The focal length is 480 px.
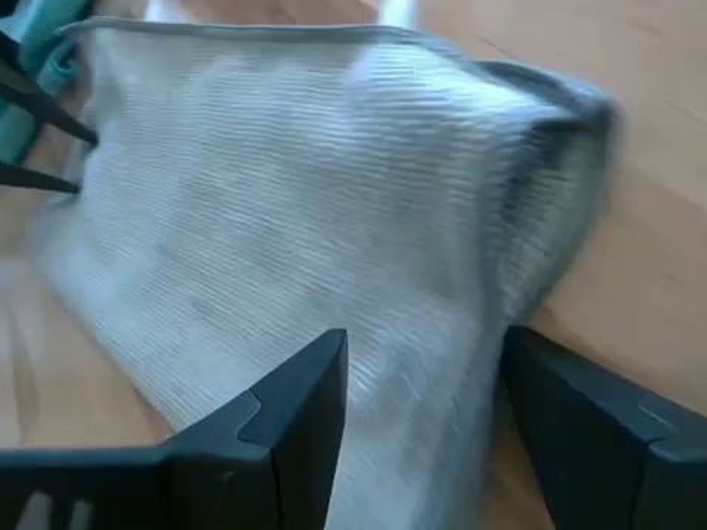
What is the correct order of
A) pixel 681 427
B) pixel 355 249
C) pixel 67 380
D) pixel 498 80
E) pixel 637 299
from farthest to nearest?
pixel 67 380
pixel 355 249
pixel 498 80
pixel 637 299
pixel 681 427

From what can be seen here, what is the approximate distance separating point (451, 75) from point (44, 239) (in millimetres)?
282

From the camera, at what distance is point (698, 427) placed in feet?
0.195

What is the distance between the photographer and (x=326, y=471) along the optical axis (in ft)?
0.280

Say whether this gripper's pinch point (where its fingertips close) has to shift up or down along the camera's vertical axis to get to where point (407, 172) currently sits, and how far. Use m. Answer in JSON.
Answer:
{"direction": "up", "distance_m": 0.043}

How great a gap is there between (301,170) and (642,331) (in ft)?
0.358

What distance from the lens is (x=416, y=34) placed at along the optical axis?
0.455 feet

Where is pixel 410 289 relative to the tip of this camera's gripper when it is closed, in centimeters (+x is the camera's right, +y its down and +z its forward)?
(-0.3, -1.3, 1.7)

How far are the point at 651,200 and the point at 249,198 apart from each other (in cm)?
12.7

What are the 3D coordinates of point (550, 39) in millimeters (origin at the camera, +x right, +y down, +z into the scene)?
(48, -55, 114)

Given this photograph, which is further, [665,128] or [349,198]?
[349,198]

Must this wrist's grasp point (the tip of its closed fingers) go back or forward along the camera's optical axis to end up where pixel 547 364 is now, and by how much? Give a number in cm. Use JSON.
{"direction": "back", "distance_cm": 2.6}

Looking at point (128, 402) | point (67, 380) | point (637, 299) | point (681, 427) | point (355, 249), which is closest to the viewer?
point (681, 427)

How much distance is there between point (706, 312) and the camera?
3.35 inches

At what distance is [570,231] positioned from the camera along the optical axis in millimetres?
102

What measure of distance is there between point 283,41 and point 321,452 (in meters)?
0.151

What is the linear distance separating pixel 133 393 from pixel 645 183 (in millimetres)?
212

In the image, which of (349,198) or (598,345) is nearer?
(598,345)

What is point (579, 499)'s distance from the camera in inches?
2.84

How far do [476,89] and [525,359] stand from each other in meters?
0.066

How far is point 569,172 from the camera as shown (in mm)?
103

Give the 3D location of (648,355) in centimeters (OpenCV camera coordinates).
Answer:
(5.8, 1.8, 9.0)

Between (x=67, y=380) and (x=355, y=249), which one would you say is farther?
(x=67, y=380)

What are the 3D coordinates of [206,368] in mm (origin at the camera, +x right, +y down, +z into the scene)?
(-53, 38, 177)

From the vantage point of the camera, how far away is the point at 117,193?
246 mm

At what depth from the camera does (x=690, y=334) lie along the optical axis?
0.283 feet

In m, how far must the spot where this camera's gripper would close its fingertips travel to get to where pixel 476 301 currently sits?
0.015
